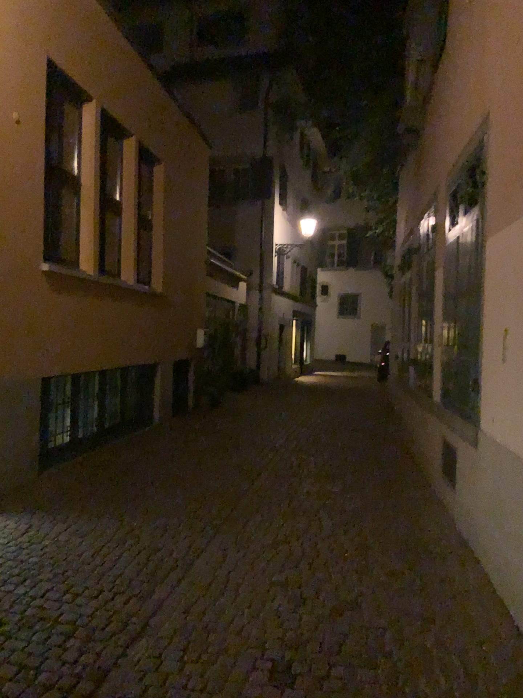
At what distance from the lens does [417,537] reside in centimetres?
430

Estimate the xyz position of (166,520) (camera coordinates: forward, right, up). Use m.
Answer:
(4.65, -0.76, -1.44)

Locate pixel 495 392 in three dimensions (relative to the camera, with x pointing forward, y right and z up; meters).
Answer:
(3.70, 1.50, -0.33)

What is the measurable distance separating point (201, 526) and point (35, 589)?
1.47m

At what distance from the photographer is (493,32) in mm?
3783

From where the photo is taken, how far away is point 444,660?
2.75 metres

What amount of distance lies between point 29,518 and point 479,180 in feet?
13.6

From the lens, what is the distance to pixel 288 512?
4.91 meters

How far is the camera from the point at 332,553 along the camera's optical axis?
4.02 meters

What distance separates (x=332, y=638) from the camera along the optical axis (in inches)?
116

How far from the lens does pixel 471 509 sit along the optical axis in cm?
407

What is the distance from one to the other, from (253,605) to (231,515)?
158 cm

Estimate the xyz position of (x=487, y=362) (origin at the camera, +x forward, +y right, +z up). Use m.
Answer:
(3.91, 1.53, -0.14)

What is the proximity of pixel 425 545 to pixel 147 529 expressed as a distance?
6.77 ft

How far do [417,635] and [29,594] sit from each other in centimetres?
214

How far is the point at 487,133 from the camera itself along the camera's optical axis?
3908 millimetres

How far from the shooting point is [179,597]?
337 cm
